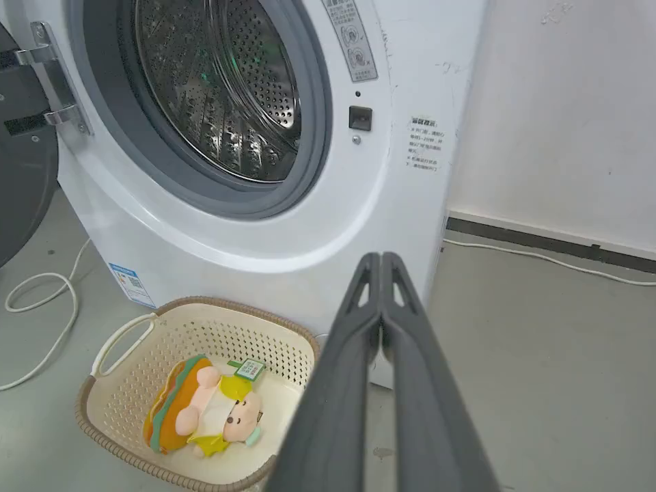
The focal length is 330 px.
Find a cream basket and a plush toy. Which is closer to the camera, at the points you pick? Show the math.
Cream basket: at (212, 326), depth ≈ 58.2 cm
Plush toy: at (206, 412), depth ≈ 48.7 cm
Compare the depths: 48.7 < 58.2
Closer: plush toy
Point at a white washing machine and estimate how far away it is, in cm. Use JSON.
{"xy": [254, 117], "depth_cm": 44.8}
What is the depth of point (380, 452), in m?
0.52
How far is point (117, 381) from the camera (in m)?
0.47
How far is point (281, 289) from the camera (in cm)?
49.4
